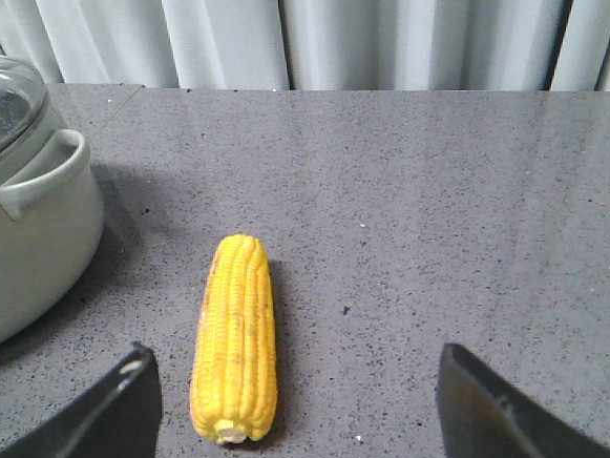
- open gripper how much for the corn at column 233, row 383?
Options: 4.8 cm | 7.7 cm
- 4.8 cm
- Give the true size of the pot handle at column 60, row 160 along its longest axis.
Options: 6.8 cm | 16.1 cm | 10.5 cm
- 6.8 cm
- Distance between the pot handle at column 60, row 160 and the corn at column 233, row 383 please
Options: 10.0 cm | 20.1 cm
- 20.1 cm
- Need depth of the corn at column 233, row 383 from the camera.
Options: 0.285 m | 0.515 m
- 0.285 m
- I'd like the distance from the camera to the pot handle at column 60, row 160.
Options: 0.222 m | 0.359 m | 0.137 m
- 0.359 m
